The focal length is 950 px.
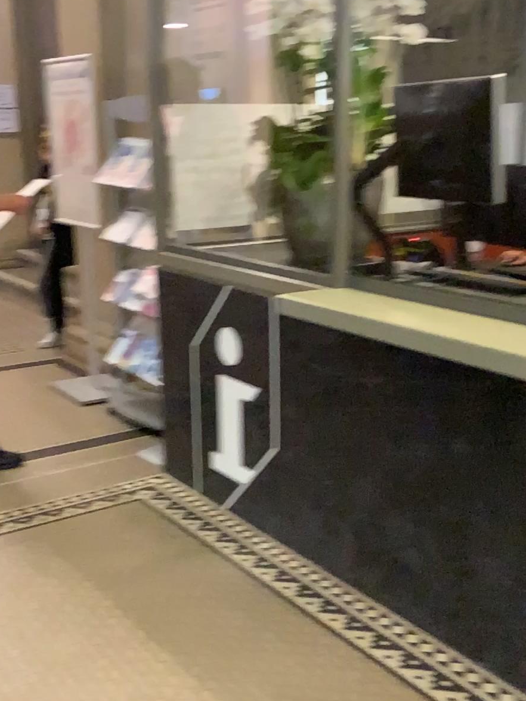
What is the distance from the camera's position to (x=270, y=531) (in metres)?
3.49

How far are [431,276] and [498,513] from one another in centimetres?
91

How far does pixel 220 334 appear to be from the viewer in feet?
12.0

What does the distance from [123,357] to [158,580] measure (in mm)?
1937

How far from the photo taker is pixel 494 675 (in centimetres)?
258

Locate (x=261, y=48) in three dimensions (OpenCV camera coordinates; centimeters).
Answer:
(-1, -140, 449)

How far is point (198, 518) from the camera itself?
12.1ft

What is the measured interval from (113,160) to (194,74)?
1.94 feet

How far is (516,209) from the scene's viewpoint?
3954 mm

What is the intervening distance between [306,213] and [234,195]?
647 millimetres

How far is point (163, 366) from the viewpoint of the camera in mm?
3975

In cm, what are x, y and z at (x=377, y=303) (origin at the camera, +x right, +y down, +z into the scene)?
(32, -13, 266)

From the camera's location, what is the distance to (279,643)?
9.18 ft

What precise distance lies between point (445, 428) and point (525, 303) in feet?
1.35

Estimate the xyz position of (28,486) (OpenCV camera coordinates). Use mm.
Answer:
(-1000, 582, 4038)

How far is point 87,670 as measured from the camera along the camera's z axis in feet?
8.72

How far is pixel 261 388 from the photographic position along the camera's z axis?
350cm
